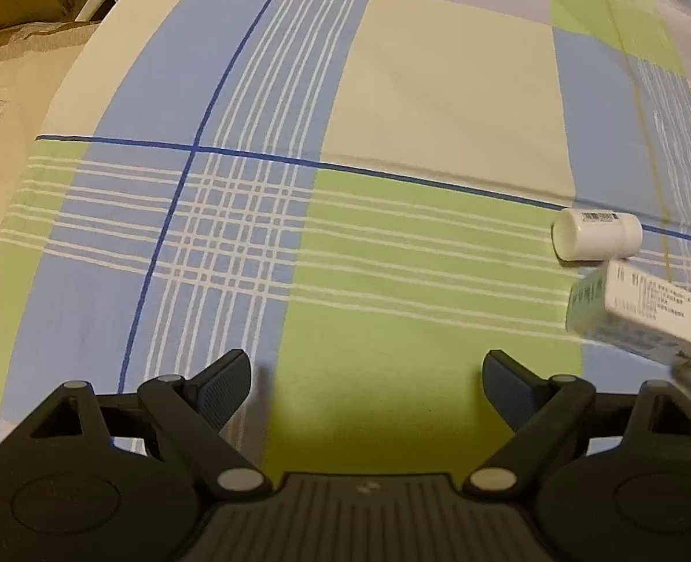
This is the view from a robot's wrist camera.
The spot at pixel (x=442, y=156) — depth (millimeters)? 221
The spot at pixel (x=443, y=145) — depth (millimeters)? 223
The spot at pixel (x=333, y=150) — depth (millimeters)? 220
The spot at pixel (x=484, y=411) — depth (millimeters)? 180
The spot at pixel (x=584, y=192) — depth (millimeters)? 217
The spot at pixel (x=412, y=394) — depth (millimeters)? 182
